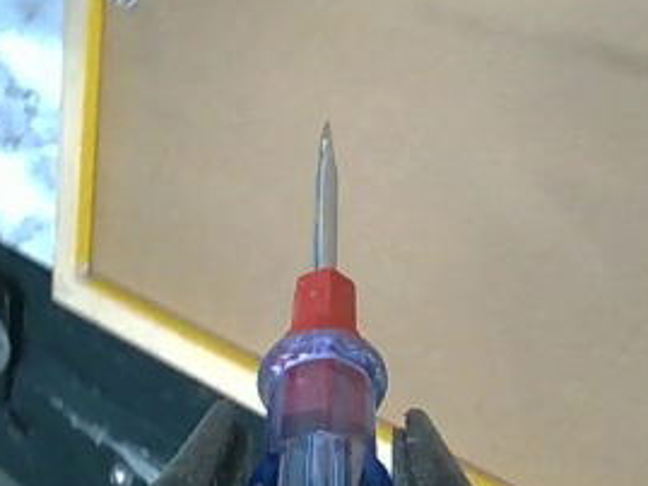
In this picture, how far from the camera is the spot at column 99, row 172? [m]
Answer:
0.400
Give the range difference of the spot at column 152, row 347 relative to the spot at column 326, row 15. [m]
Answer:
0.073
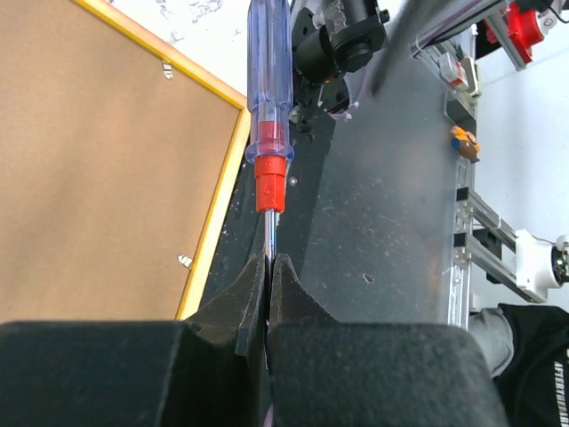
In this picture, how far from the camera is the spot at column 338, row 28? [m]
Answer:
0.406
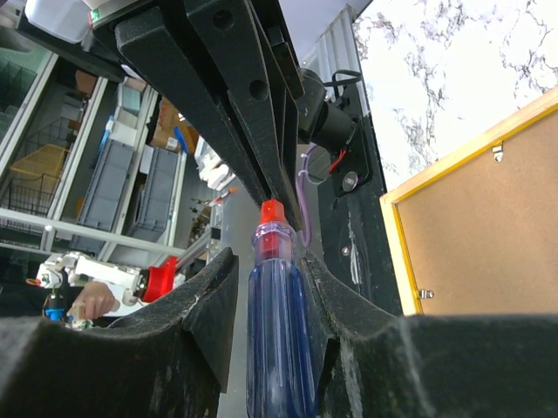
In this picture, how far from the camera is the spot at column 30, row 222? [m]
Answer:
1.700
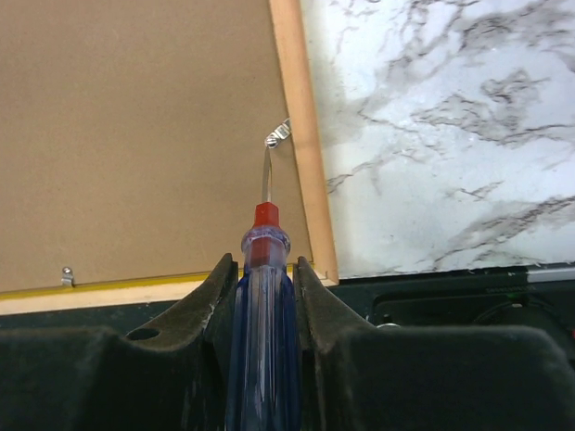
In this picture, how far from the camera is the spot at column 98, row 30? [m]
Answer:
0.205
